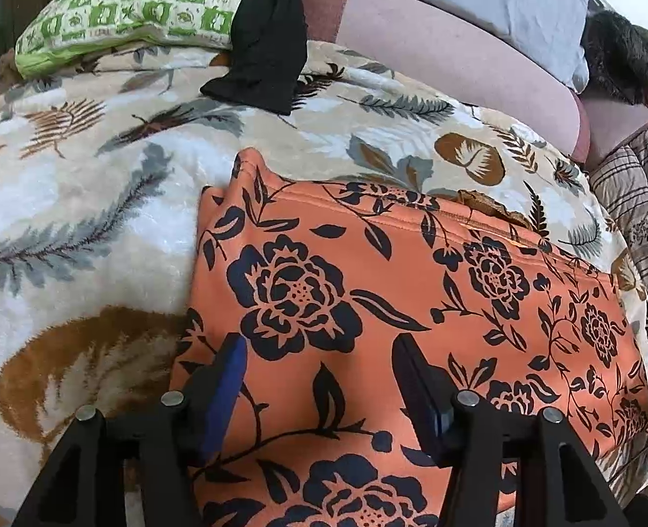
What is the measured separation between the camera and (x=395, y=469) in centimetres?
11.6

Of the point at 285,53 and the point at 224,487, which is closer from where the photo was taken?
the point at 224,487

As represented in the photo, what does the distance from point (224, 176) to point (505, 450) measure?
245 mm

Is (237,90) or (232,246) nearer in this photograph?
(232,246)

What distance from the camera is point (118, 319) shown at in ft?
0.487

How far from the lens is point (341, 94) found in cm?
41.4

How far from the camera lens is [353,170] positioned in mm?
302

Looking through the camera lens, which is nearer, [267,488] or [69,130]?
[267,488]

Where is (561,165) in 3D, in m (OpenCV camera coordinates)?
(0.550, -0.222, 0.523)

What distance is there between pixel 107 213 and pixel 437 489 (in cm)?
27.0

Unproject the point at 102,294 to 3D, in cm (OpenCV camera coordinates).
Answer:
(-13.7, 1.9, 15.3)

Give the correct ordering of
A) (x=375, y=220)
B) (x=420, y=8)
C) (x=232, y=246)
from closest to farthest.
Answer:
(x=232, y=246) < (x=375, y=220) < (x=420, y=8)

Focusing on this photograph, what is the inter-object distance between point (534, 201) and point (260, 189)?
0.429m

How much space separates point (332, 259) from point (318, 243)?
1.5 centimetres

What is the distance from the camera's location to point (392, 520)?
0.099 m

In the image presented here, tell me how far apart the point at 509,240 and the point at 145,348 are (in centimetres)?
30.5

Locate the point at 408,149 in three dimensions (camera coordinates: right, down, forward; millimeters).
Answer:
(109, -144, 362)

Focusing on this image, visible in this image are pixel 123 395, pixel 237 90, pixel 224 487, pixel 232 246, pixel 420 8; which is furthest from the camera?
pixel 420 8

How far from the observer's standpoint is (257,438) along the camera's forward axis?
11.4 cm

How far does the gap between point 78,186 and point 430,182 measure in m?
0.361

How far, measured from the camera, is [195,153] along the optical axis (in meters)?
0.217

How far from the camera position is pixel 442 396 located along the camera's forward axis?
3.10 inches

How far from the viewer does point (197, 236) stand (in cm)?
19.2
